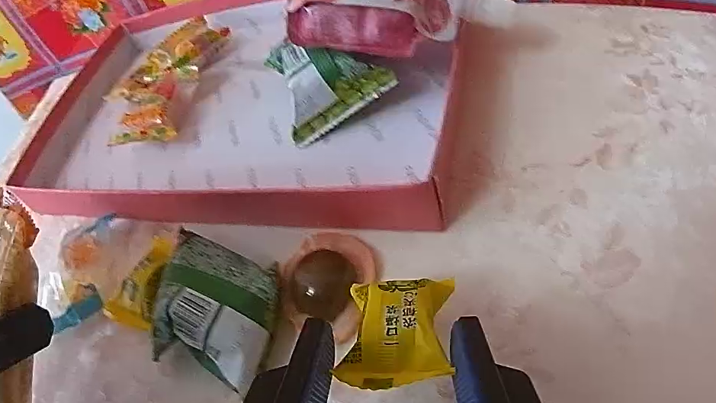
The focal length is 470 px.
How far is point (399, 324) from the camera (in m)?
0.118
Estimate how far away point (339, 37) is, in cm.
19.3
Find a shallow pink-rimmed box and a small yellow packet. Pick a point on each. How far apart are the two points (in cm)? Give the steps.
Shallow pink-rimmed box: pixel (56, 161), depth ≈ 26.9 cm
Small yellow packet: pixel (395, 350), depth ≈ 11.5 cm
Gap across the image ≈ 25.1 cm
Depth gap = 26.9 - 11.5 = 15.4 cm
Total distance = √(gap across the image² + depth gap²) = √(25.1² + 15.4²) = 29.4 cm
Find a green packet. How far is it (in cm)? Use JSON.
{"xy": [213, 302], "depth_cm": 15.0}
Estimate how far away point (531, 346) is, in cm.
14.9
